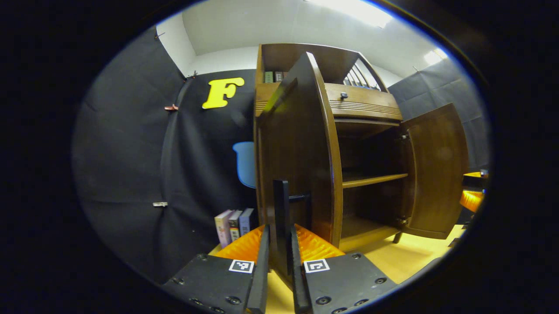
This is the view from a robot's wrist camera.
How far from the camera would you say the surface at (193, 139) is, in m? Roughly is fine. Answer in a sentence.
That's 0.74 metres.
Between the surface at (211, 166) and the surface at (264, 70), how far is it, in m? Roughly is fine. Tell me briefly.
Around 0.70 metres, point to point.
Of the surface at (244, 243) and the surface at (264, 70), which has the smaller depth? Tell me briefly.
The surface at (244, 243), I think.
